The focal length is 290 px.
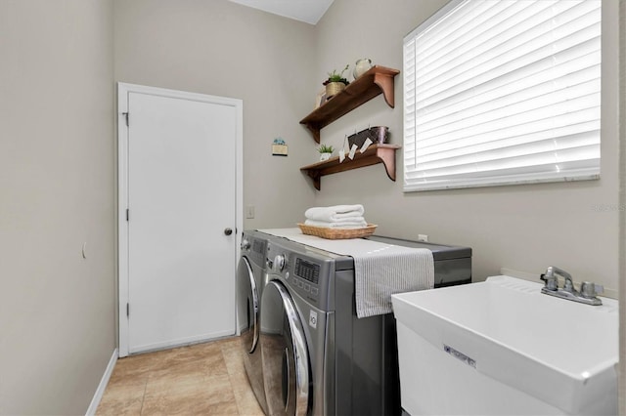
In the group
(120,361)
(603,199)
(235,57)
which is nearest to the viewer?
(603,199)

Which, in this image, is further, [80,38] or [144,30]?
[144,30]

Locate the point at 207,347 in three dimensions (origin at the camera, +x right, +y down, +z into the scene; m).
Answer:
(-0.85, 1.13, 2.39)

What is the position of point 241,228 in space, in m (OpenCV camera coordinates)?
(-0.64, 0.18, 2.61)

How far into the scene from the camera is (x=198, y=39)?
2.53 metres

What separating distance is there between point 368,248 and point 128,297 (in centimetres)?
204

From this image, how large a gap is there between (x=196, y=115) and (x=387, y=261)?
2140 millimetres

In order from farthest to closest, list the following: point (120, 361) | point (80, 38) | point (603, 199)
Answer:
point (120, 361), point (80, 38), point (603, 199)

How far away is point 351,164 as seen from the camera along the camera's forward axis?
2299mm

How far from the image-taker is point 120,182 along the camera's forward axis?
7.34ft

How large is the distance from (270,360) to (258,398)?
1.71 ft

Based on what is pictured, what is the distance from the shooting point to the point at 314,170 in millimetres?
2846

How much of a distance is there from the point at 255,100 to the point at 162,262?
64.2 inches

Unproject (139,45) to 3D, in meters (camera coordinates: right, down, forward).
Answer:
(-1.38, -1.29, 2.33)

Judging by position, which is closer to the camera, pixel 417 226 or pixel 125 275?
pixel 417 226

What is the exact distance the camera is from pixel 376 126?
1.99 meters

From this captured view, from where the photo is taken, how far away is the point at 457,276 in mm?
1182

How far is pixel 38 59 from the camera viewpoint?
1001 mm

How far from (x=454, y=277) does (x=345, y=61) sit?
1.98 meters

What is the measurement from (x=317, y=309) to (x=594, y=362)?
2.17 feet

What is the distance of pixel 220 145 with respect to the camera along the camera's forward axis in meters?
2.55

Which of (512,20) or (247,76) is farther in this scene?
(247,76)

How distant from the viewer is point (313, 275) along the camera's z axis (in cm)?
101
